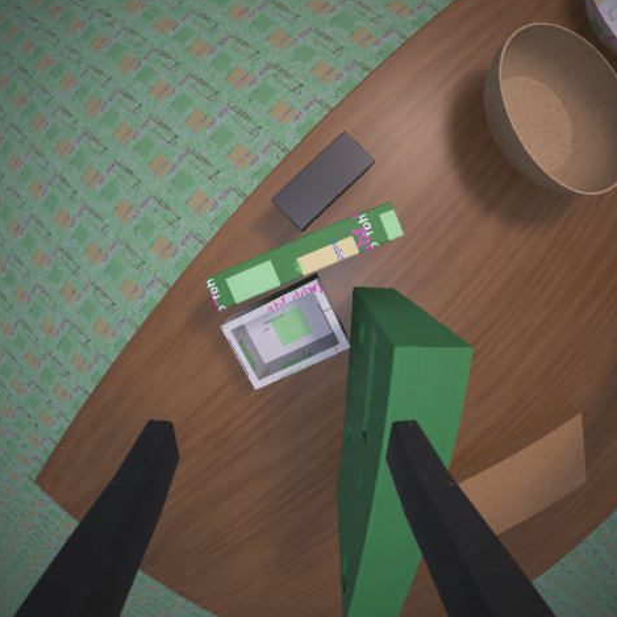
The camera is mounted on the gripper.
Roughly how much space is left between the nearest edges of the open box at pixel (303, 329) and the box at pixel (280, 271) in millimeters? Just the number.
9

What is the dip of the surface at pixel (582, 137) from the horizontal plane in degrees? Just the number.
52

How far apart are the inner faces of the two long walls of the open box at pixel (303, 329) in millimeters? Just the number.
44

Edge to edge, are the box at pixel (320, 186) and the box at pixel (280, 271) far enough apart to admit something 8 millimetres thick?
no

